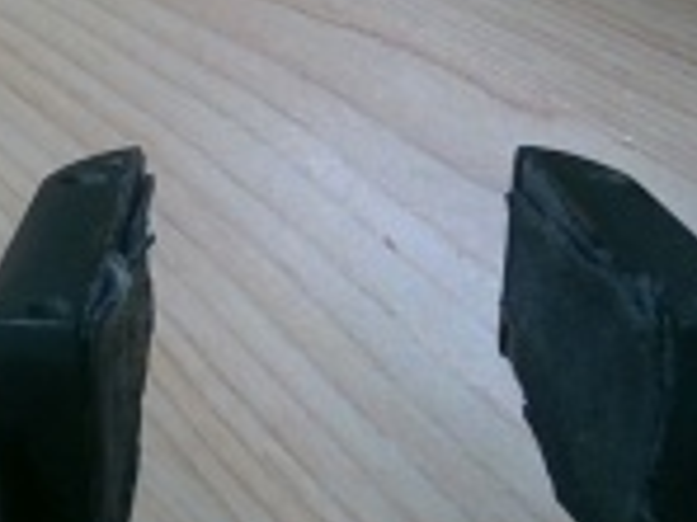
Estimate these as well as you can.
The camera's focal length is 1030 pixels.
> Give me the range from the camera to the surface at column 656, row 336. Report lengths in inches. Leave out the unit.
2.9
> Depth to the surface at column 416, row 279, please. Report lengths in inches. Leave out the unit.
6.6
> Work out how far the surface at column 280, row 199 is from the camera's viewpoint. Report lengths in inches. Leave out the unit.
7.2
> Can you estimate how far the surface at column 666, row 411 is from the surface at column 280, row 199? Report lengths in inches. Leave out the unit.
4.5
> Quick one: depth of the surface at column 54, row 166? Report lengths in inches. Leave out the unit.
7.9
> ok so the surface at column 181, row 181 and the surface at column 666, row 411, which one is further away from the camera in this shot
surface at column 181, row 181
